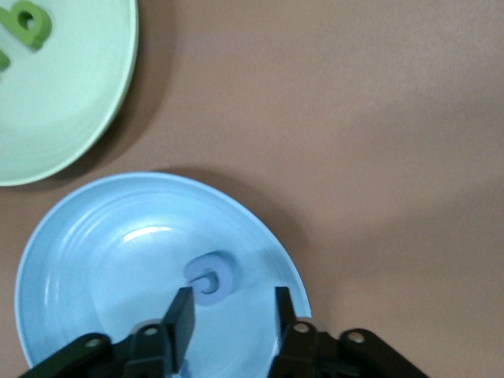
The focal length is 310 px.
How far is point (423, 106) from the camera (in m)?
0.180
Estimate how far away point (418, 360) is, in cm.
19.9
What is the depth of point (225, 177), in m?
0.202
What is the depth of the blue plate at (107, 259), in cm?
20.6
